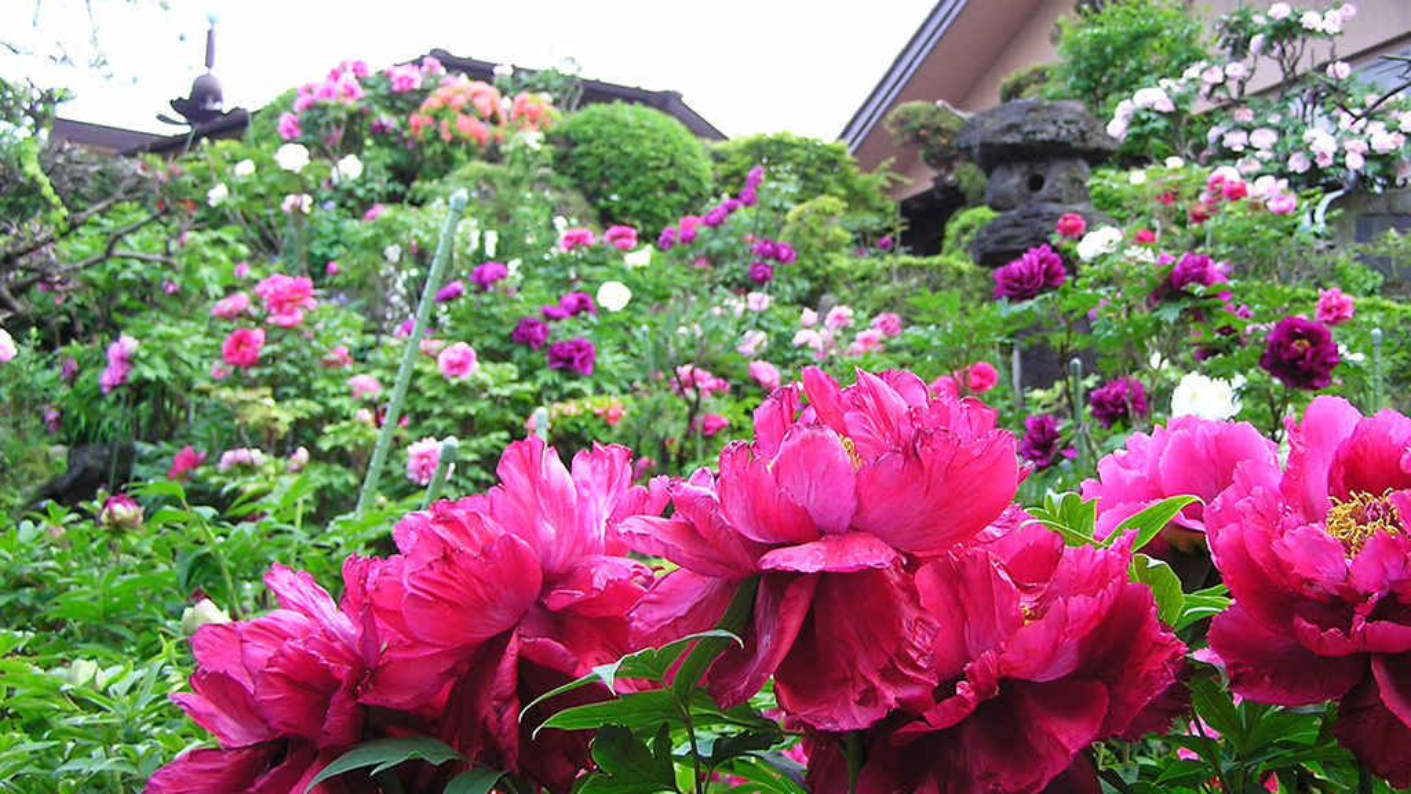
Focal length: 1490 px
Tell me how wide the red flower at 828,541 is. Report lengths in centimeters. Leave out the unit.
18.6
In three-dimensional space, how far apart are the magenta peony blossom at 1384,585 and the red flower at 828,541, in centimeters? Leave out the unit.
27.7
